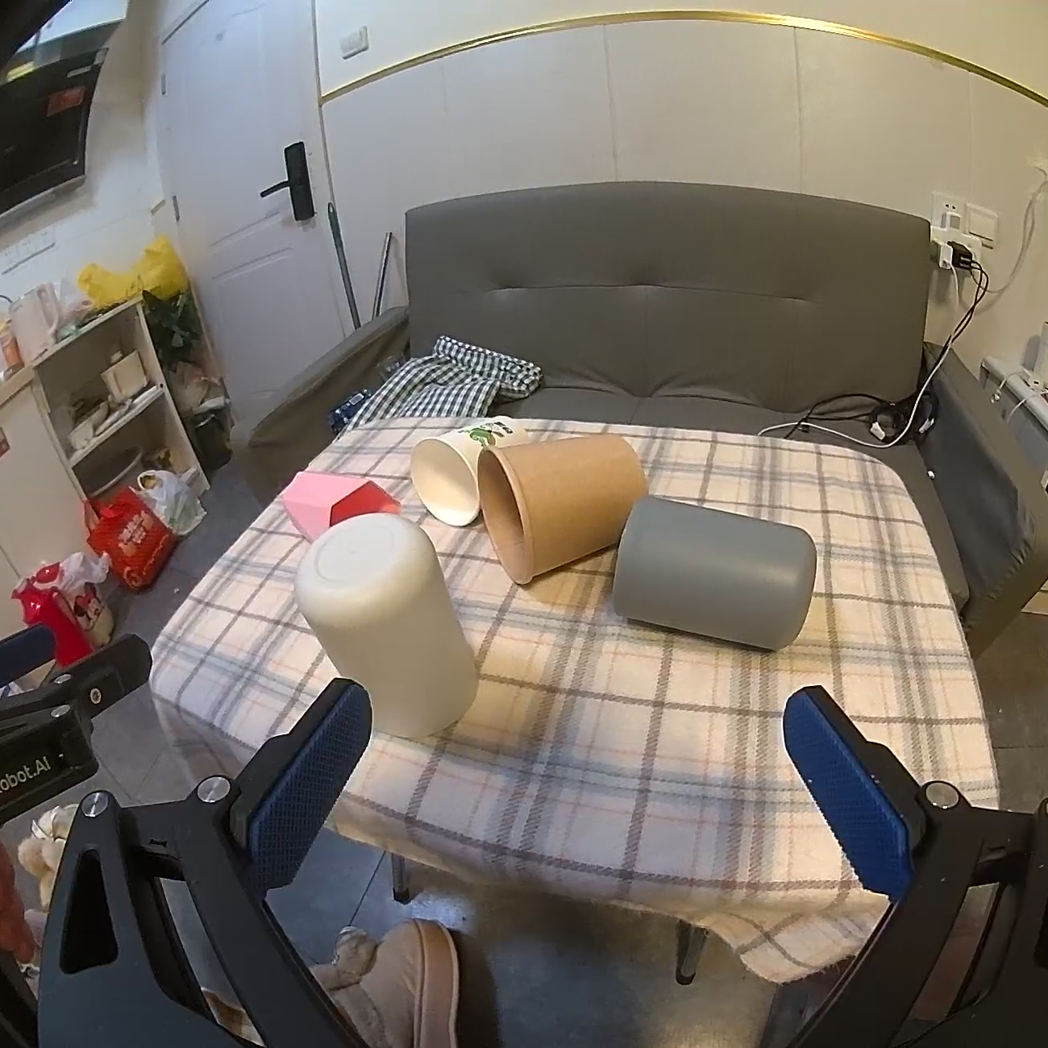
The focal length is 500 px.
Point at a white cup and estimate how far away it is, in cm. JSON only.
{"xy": [442, 463], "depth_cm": 35.7}
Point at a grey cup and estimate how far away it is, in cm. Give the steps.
Pixel: (693, 569)
Endpoints: (701, 634), (728, 513)
Apparent size = √((728 − 701)² + (634 − 513)²) = 124 px
Physical size ≈ 6.6 cm
Distance = focal length × physical size ÷ apparent size = 500 × 6.6 ÷ 124 = 26.6 cm
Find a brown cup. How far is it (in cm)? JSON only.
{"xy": [555, 500], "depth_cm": 27.9}
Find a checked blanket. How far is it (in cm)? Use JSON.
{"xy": [617, 762], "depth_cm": 22.6}
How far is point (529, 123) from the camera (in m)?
0.809
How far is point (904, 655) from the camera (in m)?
0.253
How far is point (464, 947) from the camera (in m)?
0.502
